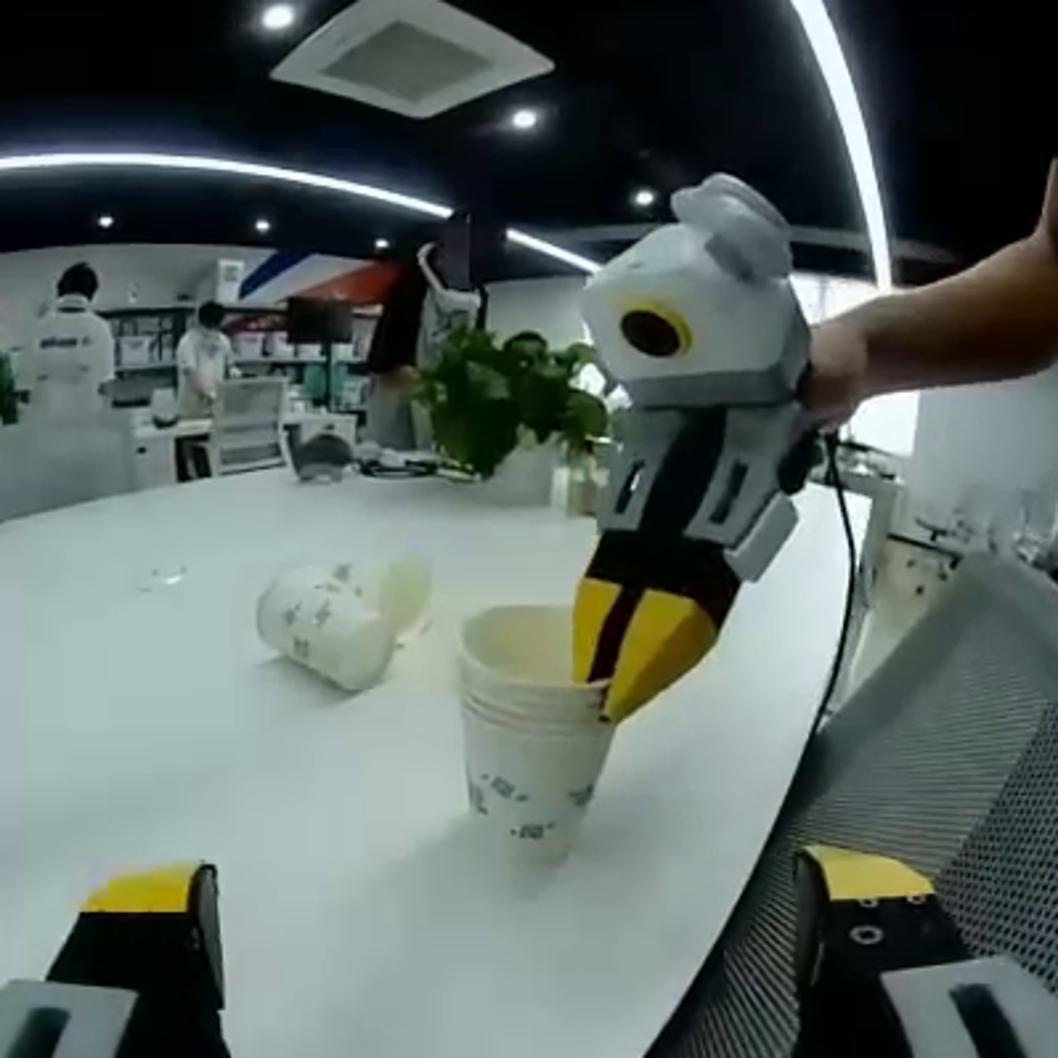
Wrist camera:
**Question:** Please compute the straight-line distance between the plant at (494, 393) and the white paper cup at (316, 619). (Unit: inches) No need to be exact. Answer in JSON.
**Answer:** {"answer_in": 22}

**Question:** Is the white paper cup at (316, 619) more than 1.8 inches wide, edge to edge? Answer in JSON.
**Answer:** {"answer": true}

**Question:** Which of these two is further from the camera: the white paper cup at (316, 619), the plant? Answer in JSON.
**Answer:** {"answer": "plant"}

